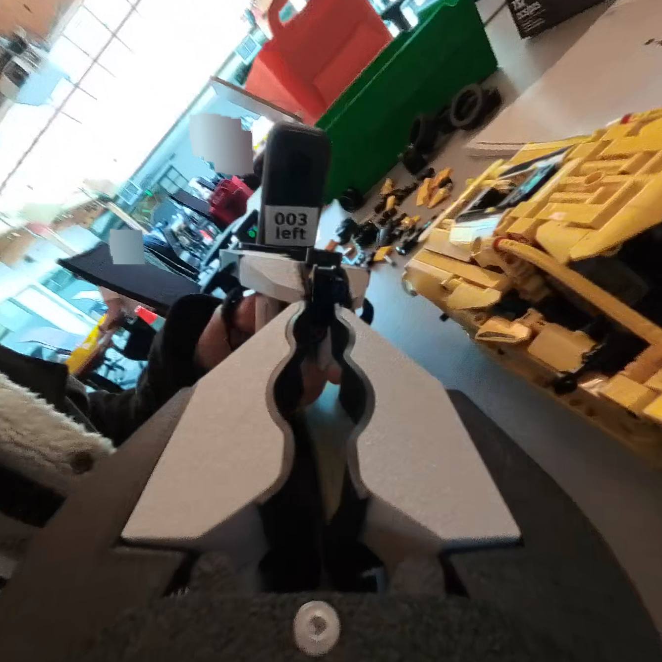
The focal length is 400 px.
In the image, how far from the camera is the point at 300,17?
0.973m

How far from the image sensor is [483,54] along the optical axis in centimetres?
53.3

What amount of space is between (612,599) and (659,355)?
8.7 centimetres

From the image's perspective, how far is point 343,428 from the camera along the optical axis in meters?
0.270

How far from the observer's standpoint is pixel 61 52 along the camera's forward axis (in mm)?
4413

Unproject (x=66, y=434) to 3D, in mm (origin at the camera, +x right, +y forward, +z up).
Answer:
(-187, 276, -75)

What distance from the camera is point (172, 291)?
49.83 inches

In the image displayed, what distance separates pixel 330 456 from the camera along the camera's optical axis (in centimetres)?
25.9

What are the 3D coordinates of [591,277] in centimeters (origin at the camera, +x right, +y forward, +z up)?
(10.4, 16.2, 2.0)

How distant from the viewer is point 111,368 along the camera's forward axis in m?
3.941

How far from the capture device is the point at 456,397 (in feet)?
0.303

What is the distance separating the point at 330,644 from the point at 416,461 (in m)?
0.035

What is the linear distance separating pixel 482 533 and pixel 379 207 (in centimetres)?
47.8

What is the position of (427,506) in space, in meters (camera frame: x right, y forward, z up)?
(0.017, 0.067, -0.030)

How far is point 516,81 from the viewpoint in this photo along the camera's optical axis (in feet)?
1.547
